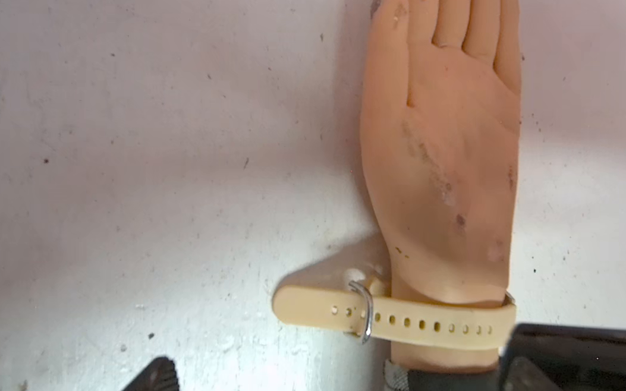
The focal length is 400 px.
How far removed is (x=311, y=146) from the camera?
160mm

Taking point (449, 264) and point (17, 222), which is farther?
point (449, 264)

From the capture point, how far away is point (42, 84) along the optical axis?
11.5 cm

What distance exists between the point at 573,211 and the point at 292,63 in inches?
8.87

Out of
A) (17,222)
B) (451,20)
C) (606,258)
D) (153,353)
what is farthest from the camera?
(606,258)

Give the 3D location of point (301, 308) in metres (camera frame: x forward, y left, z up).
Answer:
(0.161, 0.004, -0.040)

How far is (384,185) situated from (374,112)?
26mm

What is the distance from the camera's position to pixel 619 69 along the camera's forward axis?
0.287 meters

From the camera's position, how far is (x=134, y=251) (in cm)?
13.3

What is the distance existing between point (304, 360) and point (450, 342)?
58mm

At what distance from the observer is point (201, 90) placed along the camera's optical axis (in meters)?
0.136

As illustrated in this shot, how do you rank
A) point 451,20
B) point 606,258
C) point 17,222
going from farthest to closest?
point 606,258, point 451,20, point 17,222

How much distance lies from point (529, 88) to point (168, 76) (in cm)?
20.7

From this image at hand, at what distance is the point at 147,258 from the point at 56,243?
2.5cm

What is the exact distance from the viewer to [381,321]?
15.6 cm

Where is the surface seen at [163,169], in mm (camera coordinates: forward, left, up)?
(134, 49, 9)

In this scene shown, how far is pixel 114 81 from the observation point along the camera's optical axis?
0.124m

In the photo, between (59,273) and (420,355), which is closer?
(59,273)

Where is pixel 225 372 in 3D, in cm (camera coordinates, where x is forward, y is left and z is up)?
(15.2, 3.1, -5.9)

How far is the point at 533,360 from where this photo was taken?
10.2cm

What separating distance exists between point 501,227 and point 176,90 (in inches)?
5.32

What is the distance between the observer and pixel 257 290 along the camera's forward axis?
6.11 inches

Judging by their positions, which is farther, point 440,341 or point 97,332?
point 440,341
